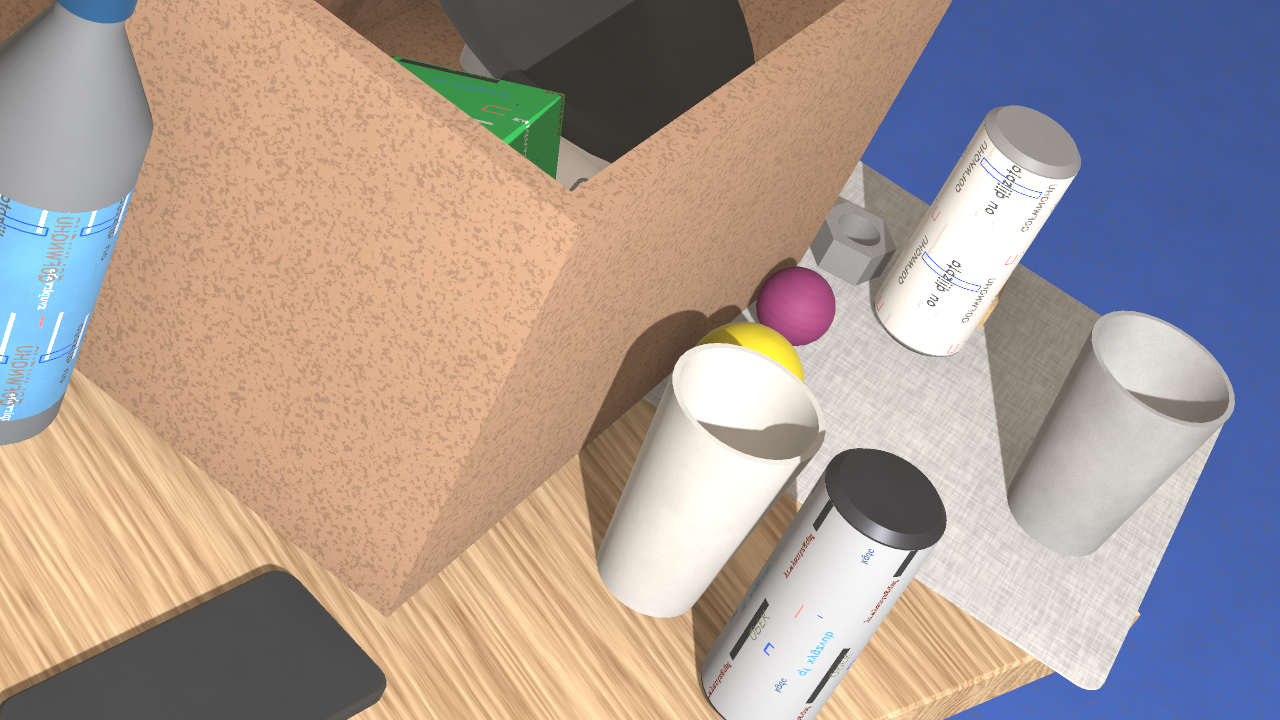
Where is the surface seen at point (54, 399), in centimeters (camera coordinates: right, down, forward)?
(-23.7, 1.6, 98.9)

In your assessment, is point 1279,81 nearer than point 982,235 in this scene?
No

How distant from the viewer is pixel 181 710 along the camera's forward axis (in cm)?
91.6

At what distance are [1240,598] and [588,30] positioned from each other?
1.402 m

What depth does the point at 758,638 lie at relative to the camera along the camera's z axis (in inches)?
39.38

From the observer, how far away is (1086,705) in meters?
2.134

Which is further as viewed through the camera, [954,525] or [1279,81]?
[1279,81]

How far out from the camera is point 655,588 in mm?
1046

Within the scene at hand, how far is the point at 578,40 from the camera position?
1.108 metres

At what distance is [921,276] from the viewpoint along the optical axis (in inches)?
48.92

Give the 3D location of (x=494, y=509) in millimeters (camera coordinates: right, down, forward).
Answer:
(-62, 64, 1039)

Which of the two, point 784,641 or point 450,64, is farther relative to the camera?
point 450,64

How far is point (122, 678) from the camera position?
0.916 metres

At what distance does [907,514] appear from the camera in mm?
960

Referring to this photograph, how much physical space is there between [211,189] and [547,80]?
19.2cm

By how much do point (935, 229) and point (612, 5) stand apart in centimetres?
21.1

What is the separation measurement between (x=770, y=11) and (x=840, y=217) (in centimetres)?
13.3

